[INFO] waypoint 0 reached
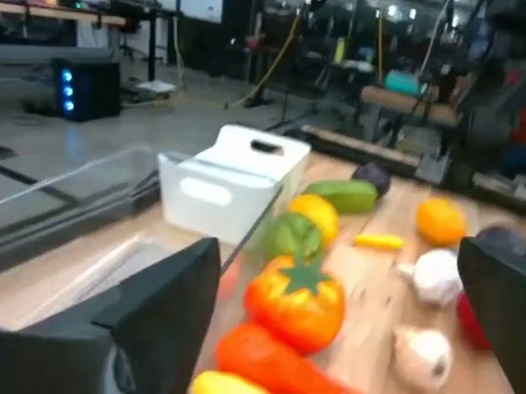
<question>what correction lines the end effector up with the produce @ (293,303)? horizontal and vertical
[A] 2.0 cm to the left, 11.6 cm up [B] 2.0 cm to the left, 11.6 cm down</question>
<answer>[B] 2.0 cm to the left, 11.6 cm down</answer>
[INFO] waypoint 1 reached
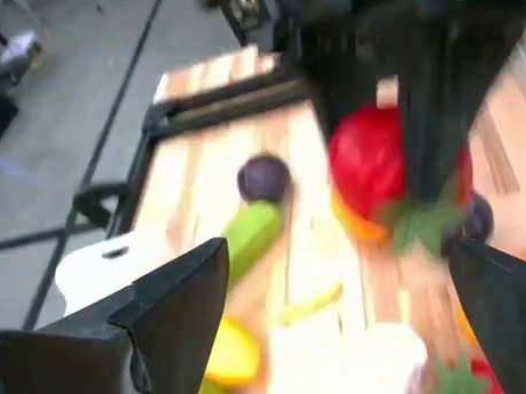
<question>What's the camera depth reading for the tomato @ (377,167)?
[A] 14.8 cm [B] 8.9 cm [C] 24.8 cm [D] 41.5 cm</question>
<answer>[A] 14.8 cm</answer>
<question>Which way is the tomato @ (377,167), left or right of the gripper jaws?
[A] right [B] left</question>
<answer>[A] right</answer>
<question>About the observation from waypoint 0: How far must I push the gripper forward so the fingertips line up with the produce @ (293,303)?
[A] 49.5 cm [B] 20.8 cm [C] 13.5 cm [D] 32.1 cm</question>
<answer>[C] 13.5 cm</answer>
